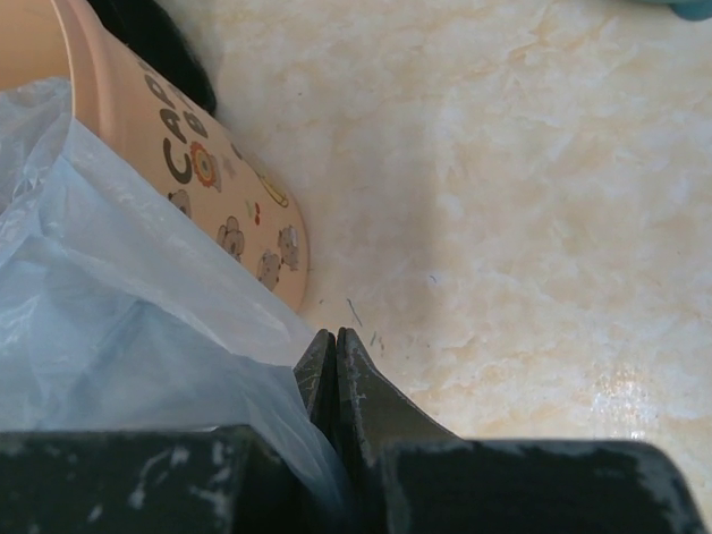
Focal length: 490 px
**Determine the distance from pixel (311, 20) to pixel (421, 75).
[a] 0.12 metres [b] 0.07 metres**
[a] 0.12 metres

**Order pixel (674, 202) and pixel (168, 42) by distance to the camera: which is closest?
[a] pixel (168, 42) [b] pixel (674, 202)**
[b] pixel (674, 202)

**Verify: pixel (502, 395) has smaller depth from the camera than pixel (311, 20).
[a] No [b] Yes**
[b] Yes

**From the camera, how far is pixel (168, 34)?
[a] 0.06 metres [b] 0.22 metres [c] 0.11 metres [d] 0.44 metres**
[d] 0.44 metres

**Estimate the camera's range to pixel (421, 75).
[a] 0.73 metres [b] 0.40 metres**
[b] 0.40 metres

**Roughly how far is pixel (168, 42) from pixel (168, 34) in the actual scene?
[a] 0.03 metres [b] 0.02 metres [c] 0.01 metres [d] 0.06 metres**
[c] 0.01 metres

